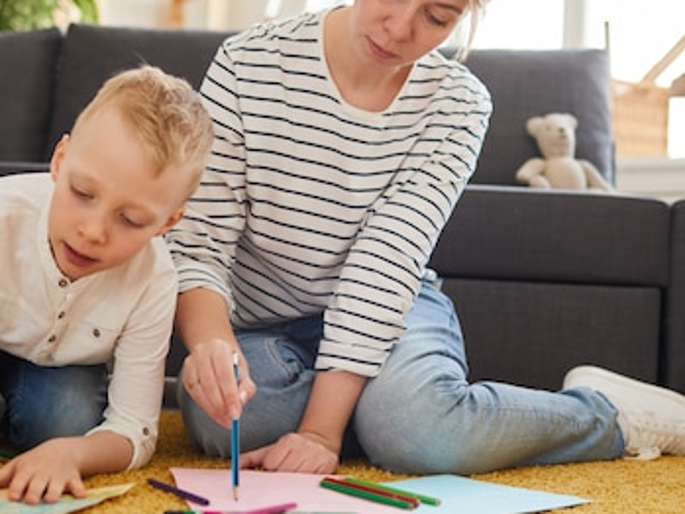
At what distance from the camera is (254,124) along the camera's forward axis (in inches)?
45.7

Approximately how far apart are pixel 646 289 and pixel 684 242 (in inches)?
3.8

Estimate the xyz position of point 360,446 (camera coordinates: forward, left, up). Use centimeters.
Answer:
(119, -2, -23)

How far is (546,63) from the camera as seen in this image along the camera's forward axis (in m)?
2.13

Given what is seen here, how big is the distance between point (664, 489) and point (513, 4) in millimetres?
3001

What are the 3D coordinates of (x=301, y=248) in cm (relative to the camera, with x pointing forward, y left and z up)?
(117, 5, 1)

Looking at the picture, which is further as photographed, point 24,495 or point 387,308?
point 387,308

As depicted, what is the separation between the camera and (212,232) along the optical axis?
115 cm

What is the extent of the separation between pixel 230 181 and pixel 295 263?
125 mm

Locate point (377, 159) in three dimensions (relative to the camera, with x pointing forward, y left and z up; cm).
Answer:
(118, -4, 12)

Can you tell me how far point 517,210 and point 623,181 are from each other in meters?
1.72

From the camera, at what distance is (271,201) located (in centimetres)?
117

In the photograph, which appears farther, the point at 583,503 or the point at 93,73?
the point at 93,73

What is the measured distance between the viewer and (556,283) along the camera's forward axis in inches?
62.6

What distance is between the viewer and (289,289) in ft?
3.97

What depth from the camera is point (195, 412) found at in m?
1.11

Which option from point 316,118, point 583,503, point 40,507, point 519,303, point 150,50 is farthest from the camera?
point 150,50

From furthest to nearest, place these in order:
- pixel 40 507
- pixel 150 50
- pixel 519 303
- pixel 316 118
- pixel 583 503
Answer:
pixel 150 50 → pixel 519 303 → pixel 316 118 → pixel 583 503 → pixel 40 507

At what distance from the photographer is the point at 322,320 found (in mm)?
1227

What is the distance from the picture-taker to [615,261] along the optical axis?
157 centimetres

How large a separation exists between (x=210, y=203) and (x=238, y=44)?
210mm

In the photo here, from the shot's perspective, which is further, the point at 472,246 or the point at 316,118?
the point at 472,246

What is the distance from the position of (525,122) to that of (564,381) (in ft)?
2.49
